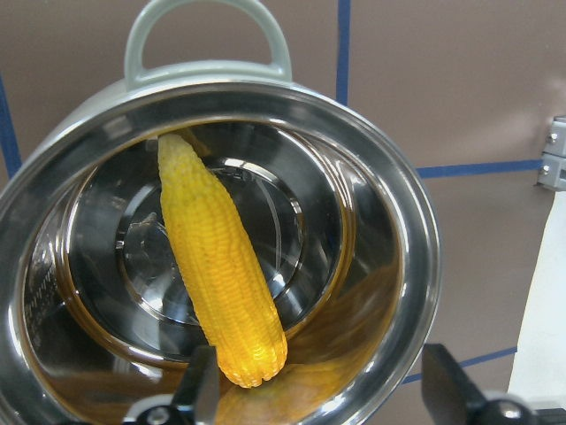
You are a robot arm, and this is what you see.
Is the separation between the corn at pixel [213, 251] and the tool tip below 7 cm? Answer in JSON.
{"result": false}
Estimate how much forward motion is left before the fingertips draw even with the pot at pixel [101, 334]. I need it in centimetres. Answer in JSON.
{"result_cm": 10.6}
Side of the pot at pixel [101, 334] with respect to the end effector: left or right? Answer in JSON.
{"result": "left"}
